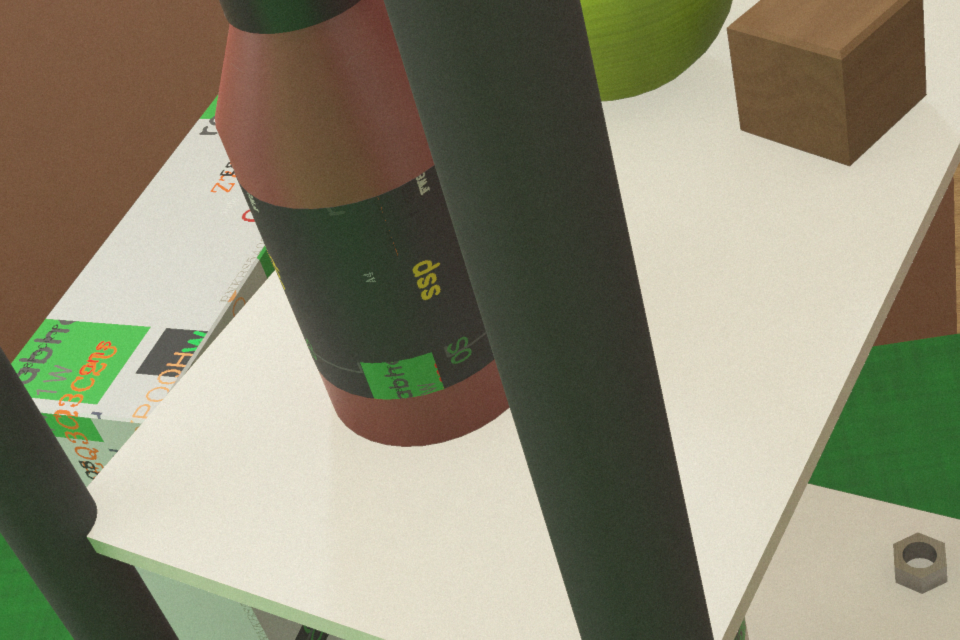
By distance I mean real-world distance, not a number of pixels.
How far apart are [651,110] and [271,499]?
15.2cm

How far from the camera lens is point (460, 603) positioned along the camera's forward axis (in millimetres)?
283

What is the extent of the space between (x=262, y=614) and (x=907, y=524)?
0.266 m

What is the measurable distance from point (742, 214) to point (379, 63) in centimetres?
11.9

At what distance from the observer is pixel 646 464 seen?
193mm

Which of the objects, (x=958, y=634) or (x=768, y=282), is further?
(x=958, y=634)

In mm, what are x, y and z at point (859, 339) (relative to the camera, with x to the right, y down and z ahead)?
(81, 4, 310)

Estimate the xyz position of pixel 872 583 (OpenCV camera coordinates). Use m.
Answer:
(0.153, 0.103, 0.567)

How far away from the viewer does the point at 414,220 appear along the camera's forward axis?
0.917 feet

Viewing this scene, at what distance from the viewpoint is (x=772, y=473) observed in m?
0.289

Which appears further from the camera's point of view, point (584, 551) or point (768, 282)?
point (768, 282)

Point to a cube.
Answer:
[827,71]

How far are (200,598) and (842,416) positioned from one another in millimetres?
305

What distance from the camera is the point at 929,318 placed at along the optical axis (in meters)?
1.124

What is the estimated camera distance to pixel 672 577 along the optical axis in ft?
0.686

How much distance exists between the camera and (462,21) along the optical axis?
0.482ft

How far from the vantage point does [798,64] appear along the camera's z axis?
34.3 cm

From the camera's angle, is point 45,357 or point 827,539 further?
point 827,539
